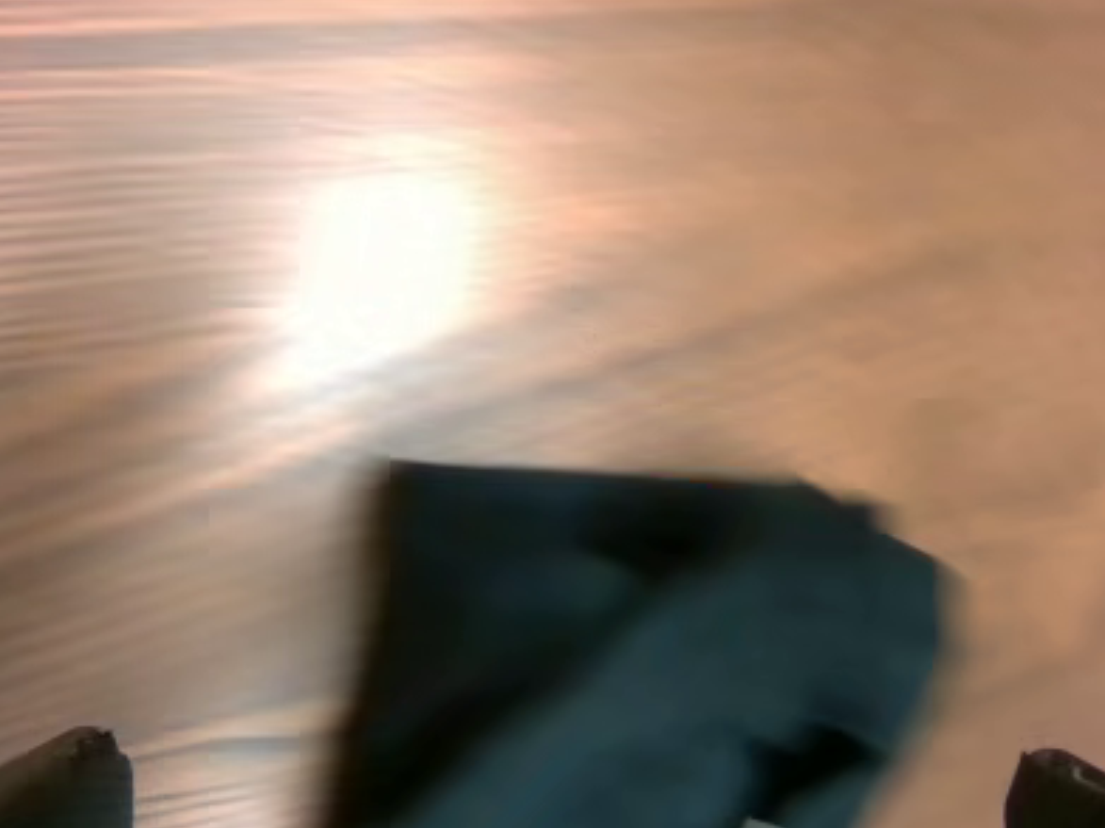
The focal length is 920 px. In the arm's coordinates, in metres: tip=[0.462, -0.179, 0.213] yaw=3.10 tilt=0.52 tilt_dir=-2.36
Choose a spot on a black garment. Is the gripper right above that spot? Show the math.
Black garment: at (657, 637)
Spot straight below the gripper: (327, 507)
Error right in the picture ≈ 0.105 m
Error up in the picture ≈ -0.046 m
Picture right, in the arm's axes = (cos(yaw), sin(yaw)) = (cos(3.10), sin(3.10)) = (-0.999, 0.042)
Picture up, in the arm's axes = (-sin(yaw), cos(yaw)) = (-0.042, -0.999)
Move = error right × picture right + error up × picture up = 0.105 × (-0.999, 0.042) + (-0.046) × (-0.042, -0.999) = (-0.103, 0.050) m
New position = tip + move = (0.462, -0.179) + (-0.103, 0.050) = (0.359, -0.129) m
Length of the move = √((-0.103)² + 0.050²) = 0.114 m
Lined up (within 0.02 m)? 0.114 ≥ 0.02, so no
